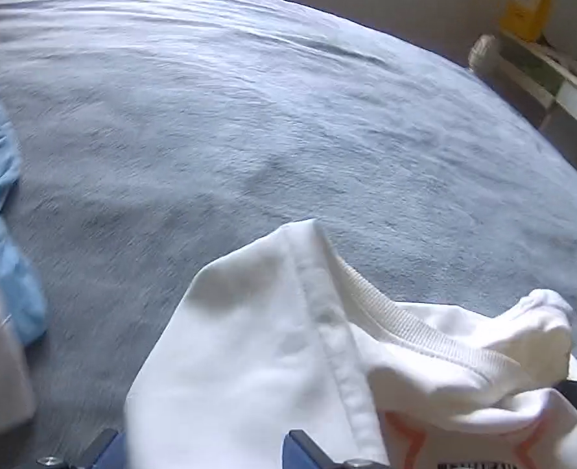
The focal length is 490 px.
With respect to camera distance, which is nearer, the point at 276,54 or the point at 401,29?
the point at 276,54

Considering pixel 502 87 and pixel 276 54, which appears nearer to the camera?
pixel 276 54

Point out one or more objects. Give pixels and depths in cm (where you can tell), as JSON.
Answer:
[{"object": "grey bed sheet", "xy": [263, 110], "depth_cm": 47.6}, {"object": "white T-shirt", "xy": [251, 351]}]

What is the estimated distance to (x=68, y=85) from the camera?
0.402 metres

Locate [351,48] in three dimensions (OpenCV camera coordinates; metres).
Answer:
(0.124, -0.344, 0.843)

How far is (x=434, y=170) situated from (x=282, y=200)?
0.798 ft

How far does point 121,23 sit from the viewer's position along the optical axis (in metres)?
0.592

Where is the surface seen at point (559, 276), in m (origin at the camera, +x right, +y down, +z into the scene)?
(0.299, 0.030, 0.467)

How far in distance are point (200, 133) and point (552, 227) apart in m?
0.455

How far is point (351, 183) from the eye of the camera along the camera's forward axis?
419 millimetres

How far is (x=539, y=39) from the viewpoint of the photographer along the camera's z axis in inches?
65.53

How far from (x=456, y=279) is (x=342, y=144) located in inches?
7.23

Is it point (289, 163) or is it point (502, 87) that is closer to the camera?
point (289, 163)

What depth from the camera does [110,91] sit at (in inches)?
16.29

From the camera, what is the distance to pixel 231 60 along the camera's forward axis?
1.886ft

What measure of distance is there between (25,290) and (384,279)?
22.8 cm

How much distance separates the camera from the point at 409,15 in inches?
66.58

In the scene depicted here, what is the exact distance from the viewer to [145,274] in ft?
0.832
